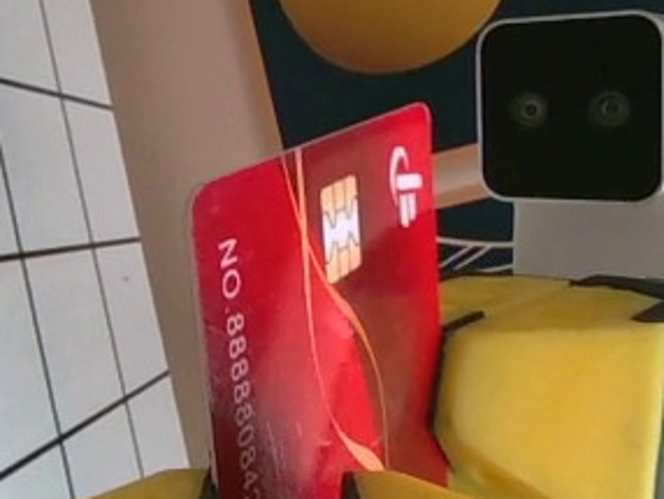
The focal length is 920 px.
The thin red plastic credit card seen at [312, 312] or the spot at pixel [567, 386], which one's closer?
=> The thin red plastic credit card seen at [312, 312].
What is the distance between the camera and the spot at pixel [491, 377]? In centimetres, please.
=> I'd say 13 centimetres.
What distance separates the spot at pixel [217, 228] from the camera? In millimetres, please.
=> 83 millimetres, roughly.
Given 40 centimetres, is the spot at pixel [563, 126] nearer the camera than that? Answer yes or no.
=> Yes.
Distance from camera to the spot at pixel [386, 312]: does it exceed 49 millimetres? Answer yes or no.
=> Yes.
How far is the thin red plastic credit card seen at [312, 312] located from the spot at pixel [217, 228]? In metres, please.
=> My estimate is 0.02 metres.
